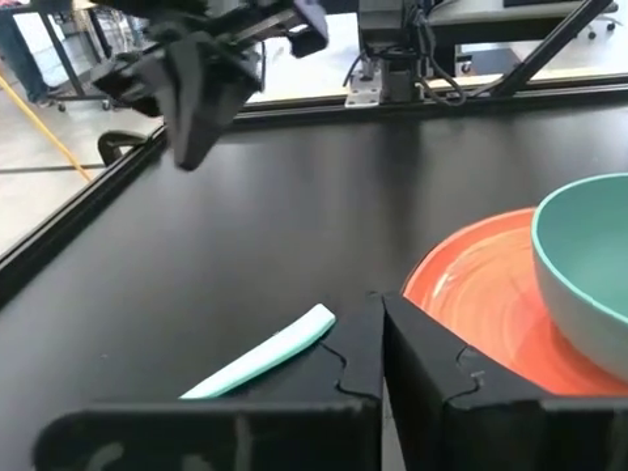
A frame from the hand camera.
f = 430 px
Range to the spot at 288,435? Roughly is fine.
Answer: about 4 centimeters
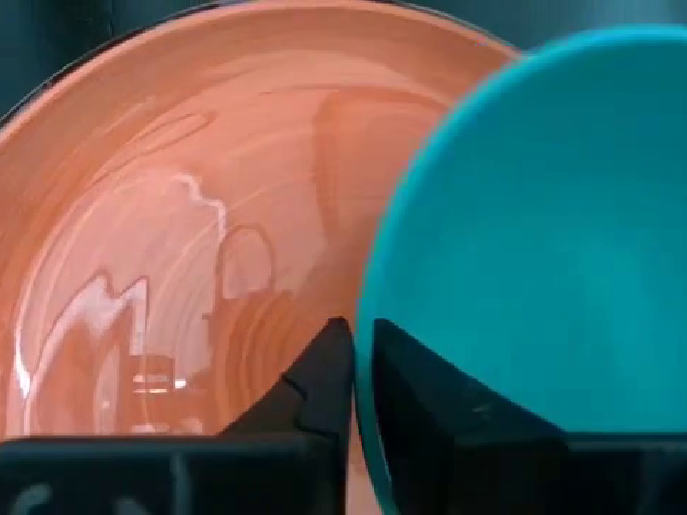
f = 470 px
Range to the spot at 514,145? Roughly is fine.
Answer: about 12 centimeters
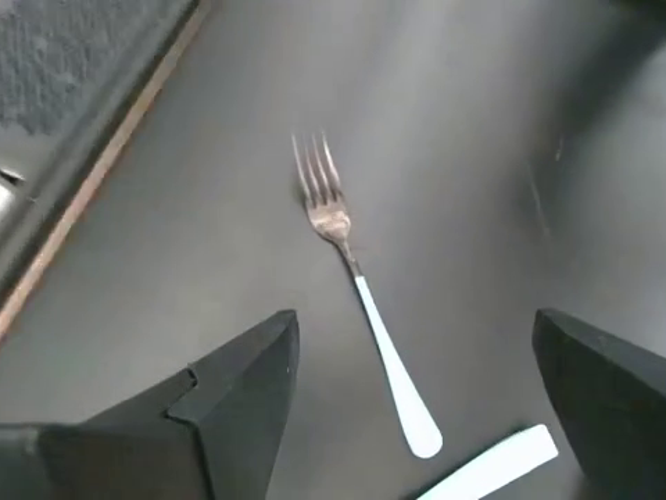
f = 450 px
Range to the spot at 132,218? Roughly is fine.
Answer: about 25 centimeters
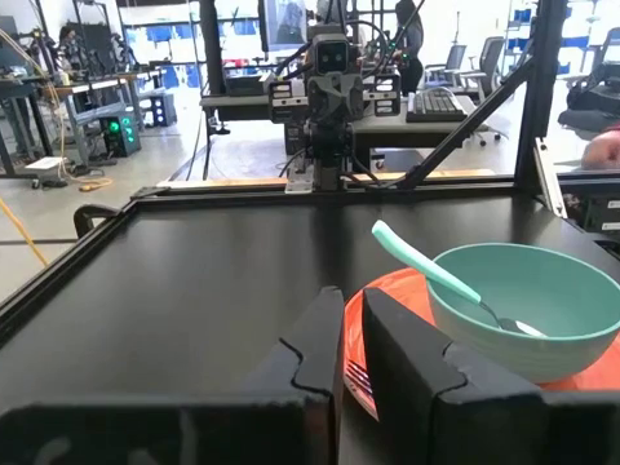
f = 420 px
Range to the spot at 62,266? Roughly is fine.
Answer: about 57 centimeters
